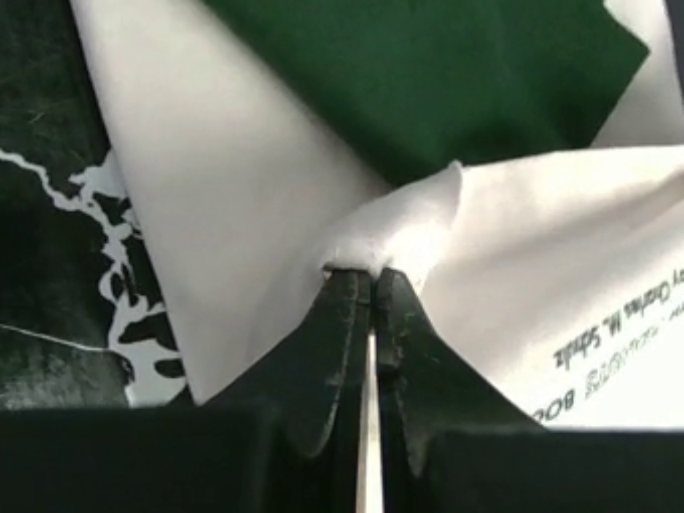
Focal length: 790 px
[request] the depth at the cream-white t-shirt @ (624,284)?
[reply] 20.9 cm
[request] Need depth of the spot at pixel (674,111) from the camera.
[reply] 29.1 cm
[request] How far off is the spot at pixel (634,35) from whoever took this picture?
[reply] 26.5 cm
